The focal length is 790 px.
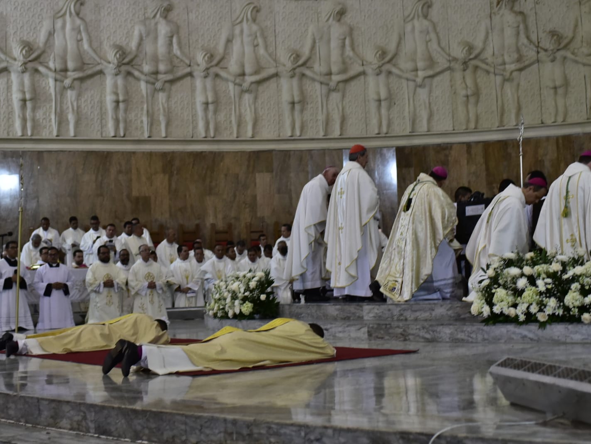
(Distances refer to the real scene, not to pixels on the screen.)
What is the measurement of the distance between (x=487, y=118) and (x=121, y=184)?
333 inches

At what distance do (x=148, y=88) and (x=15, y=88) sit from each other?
2.88m

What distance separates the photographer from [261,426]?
12.9 ft

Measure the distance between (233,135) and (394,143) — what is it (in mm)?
3732

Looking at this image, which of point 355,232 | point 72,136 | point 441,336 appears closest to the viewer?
point 441,336

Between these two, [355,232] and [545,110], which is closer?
[355,232]

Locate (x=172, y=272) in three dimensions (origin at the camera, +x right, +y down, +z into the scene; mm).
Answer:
(-2314, 942, 14826)

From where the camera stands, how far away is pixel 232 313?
376 inches

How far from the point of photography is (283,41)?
18.5 meters

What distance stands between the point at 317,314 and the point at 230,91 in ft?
33.4

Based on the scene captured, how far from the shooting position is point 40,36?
1762 cm

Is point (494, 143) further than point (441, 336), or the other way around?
point (494, 143)

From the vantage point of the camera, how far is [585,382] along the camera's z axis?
335cm

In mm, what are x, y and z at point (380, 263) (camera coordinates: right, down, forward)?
(1005, 490, 9356)

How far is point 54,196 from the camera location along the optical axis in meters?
17.5

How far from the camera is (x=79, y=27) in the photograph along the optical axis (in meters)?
17.8

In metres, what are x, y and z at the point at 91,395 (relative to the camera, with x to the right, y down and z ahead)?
(-1.31, 1.11, 5.07)

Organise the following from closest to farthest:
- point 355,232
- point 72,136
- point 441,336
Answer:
point 441,336 < point 355,232 < point 72,136

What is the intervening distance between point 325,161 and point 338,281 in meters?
9.37

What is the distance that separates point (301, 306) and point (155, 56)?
10.5 metres

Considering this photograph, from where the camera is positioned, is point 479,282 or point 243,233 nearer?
point 479,282

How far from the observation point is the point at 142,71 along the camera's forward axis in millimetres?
17970

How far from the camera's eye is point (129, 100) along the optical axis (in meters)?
17.9
